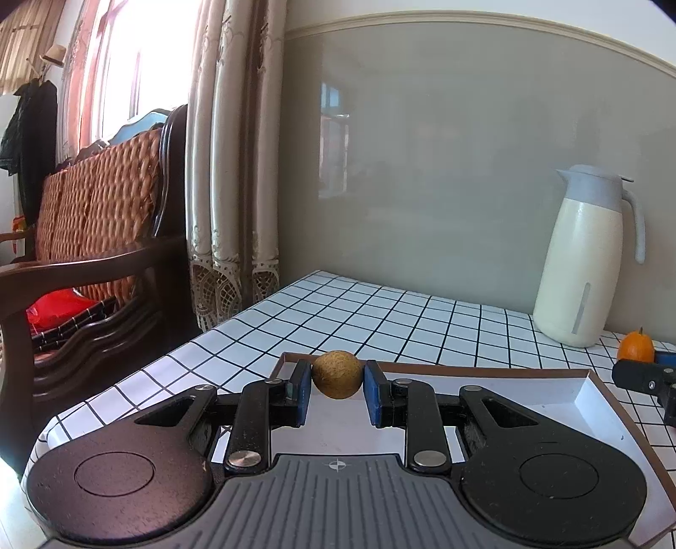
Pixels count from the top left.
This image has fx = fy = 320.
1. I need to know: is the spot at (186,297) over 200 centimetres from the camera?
no
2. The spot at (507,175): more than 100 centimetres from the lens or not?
no
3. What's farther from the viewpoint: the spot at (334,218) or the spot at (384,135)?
the spot at (334,218)
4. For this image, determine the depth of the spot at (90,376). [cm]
49.3 centimetres
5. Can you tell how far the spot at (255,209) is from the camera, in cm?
60.7 centimetres
